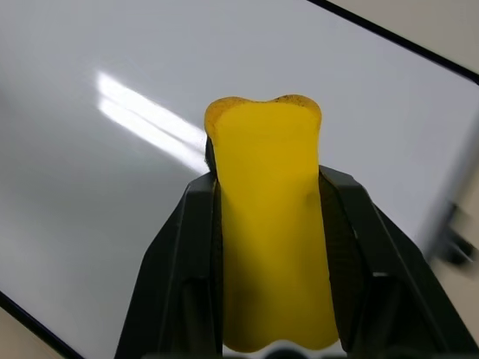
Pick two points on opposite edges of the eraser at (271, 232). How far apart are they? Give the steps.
Real span ≈ 6.2 cm
Endpoints: (261, 101), (280, 339)
Apparent span = √((280 - 261)² + (339 - 101)²) = 239 px
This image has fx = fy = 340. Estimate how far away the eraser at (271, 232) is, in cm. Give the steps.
Distance = focal length · real span / apparent span = 340 · 6.2 / 239 = 8.8 cm
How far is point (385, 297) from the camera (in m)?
0.06
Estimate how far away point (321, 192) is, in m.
0.09
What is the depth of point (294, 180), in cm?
9.2
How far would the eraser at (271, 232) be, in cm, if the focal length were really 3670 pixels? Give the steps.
Distance = focal length · real span / apparent span = 3670 · 6.2 / 239 = 95.2 cm
